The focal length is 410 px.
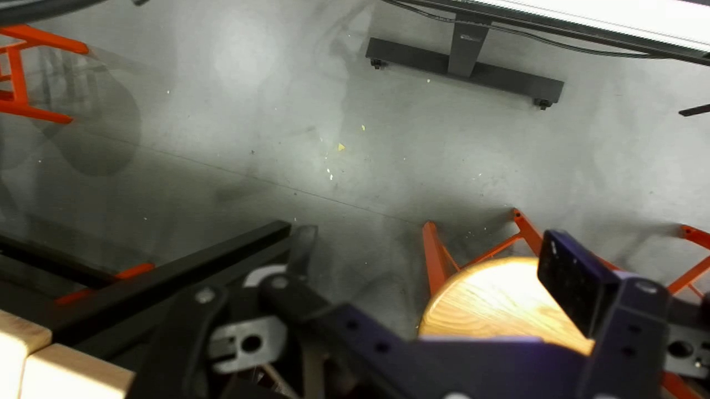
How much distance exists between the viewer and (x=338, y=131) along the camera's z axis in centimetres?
137.2

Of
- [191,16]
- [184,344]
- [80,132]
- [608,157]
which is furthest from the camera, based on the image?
[80,132]

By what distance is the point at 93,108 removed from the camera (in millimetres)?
1571

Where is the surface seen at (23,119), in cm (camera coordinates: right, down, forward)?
(-134.2, -32.5, 164.5)

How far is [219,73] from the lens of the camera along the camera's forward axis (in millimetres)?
1439

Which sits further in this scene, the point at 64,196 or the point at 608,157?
the point at 64,196

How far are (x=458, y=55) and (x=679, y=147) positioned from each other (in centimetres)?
71.2

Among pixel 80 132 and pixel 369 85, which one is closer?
pixel 369 85

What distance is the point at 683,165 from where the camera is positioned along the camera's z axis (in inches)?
46.51

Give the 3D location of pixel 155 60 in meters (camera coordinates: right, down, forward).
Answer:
(-0.732, -0.509, 1.489)

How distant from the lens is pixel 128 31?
1500 millimetres

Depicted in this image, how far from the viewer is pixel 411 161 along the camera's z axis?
1.334 m

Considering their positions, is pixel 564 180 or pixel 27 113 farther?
pixel 27 113

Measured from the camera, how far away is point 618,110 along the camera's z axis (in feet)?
3.931

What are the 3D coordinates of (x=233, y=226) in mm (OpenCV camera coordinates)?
(-452, 98, 1499)

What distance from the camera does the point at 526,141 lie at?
125.7 centimetres

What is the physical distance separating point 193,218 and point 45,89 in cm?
80.5

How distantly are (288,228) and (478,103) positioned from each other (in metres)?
0.758

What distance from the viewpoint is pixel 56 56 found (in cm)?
158.5

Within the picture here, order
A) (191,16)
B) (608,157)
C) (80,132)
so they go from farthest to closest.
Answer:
1. (80,132)
2. (191,16)
3. (608,157)

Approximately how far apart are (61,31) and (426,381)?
2.003 m

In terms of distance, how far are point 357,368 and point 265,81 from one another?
1.433 m

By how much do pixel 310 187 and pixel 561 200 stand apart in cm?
80.9
